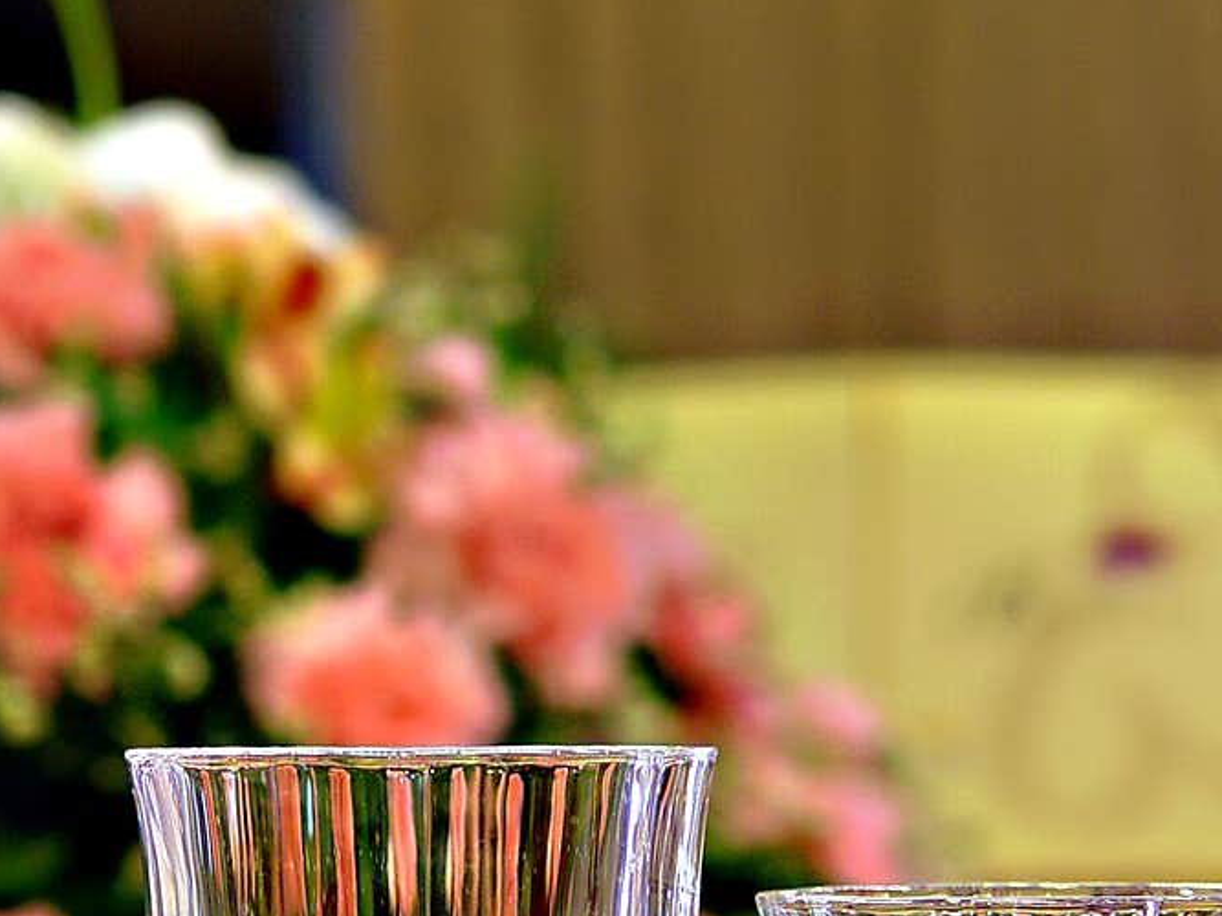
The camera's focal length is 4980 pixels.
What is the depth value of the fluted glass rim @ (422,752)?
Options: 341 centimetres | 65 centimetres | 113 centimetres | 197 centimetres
65 centimetres
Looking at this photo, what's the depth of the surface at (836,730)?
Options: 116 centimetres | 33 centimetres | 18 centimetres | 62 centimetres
116 centimetres
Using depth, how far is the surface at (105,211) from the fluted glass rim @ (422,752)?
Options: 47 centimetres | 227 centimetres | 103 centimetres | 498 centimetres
47 centimetres
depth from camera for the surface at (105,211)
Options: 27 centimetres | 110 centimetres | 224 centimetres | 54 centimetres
110 centimetres
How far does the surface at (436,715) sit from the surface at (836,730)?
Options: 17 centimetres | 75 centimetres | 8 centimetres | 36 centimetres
17 centimetres
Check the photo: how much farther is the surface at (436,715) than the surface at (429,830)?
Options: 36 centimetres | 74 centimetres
36 centimetres
